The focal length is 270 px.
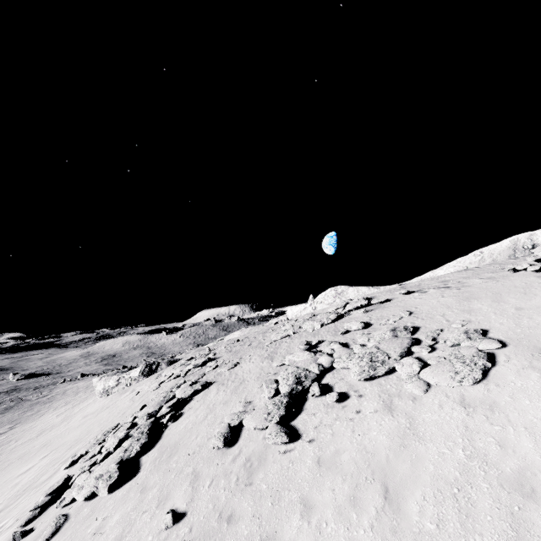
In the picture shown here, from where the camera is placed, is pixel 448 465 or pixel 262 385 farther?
pixel 262 385

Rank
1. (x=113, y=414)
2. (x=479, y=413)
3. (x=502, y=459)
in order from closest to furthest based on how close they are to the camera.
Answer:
(x=502, y=459) → (x=479, y=413) → (x=113, y=414)

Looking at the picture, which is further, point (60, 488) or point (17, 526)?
point (60, 488)

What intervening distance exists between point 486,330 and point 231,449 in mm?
10142

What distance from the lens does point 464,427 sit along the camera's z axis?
689cm

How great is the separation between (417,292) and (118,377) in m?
32.9

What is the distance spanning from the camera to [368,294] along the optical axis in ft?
78.4

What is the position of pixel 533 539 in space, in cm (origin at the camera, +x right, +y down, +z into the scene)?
(446, 456, 459)

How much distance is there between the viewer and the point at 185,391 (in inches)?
612

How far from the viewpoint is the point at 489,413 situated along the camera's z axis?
695cm

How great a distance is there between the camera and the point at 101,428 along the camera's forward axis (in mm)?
18094

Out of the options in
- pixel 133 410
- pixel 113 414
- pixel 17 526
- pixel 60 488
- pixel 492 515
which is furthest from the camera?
pixel 113 414

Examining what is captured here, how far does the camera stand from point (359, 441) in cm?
773

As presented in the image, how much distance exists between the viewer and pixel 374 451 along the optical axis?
7.24 metres

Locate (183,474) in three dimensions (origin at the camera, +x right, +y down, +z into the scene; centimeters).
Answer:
(-295, 689, 912)

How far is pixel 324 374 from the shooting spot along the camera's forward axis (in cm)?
1168

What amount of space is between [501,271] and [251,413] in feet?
48.6

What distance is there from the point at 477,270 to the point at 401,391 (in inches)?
478

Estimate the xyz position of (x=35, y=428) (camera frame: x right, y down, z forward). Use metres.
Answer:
(-25.18, 16.96, 28.94)

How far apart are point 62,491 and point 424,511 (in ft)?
47.4

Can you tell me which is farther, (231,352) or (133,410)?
(231,352)

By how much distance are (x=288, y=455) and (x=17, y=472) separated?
2073 cm

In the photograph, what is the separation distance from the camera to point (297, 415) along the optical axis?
997 cm
